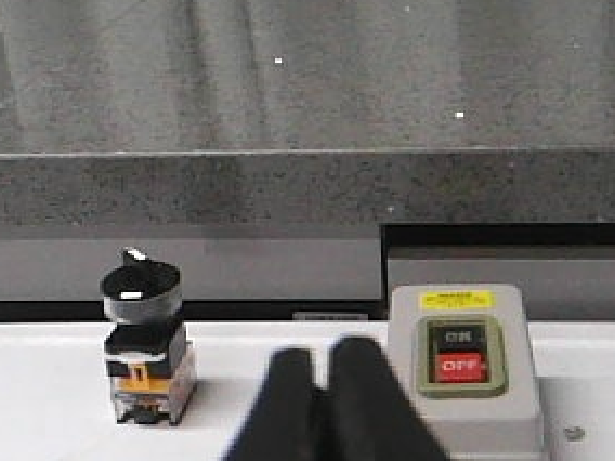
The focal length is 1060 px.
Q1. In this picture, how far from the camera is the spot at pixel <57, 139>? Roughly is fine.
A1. 0.55 meters

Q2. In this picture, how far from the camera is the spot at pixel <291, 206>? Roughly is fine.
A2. 0.52 meters

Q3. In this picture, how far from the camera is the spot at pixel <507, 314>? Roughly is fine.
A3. 0.44 meters

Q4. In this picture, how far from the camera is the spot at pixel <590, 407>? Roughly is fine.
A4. 0.47 meters

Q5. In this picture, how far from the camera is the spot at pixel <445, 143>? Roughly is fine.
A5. 0.51 meters

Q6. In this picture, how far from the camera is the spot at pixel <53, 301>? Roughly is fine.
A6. 0.58 meters

